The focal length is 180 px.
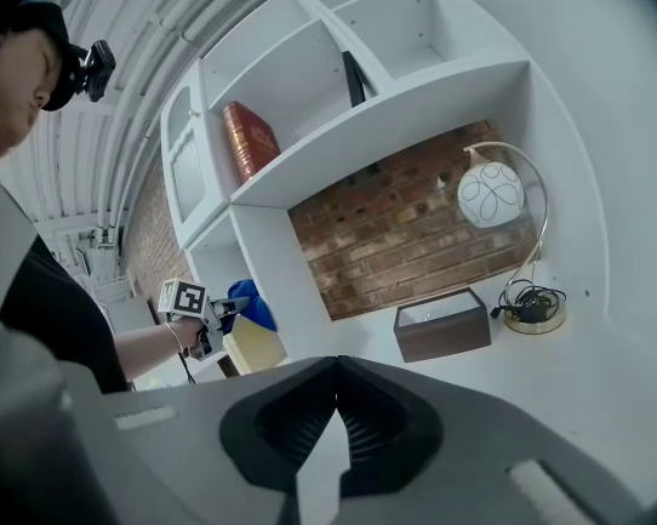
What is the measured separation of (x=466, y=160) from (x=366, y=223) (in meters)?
0.37

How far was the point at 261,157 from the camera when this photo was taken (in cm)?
42.7

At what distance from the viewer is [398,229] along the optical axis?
1.823ft

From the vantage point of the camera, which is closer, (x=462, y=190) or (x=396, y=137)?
(x=462, y=190)

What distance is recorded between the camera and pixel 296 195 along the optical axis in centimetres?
53.8

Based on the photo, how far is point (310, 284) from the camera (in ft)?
1.96

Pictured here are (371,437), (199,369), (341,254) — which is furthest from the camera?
(199,369)

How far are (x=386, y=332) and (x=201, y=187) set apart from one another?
677mm

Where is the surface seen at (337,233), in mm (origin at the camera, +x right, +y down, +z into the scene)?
(32, -103, 641)

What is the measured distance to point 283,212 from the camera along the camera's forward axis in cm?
59.6

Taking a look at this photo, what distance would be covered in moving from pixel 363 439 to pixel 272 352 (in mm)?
627

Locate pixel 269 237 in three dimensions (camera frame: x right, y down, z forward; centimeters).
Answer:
(-16.3, -7.1, 50.0)

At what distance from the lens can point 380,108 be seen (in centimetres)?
25.8

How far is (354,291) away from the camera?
657mm

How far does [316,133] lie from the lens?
11.62 inches

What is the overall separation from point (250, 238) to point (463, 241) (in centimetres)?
60.4

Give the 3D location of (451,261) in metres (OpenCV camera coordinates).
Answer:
(0.381, -0.006, 0.503)

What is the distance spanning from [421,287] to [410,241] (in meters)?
0.16

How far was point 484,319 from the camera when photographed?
0.29m

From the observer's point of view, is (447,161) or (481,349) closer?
(481,349)

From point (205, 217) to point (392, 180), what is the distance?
0.55m

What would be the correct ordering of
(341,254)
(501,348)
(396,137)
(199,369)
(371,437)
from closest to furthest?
(371,437)
(501,348)
(396,137)
(341,254)
(199,369)
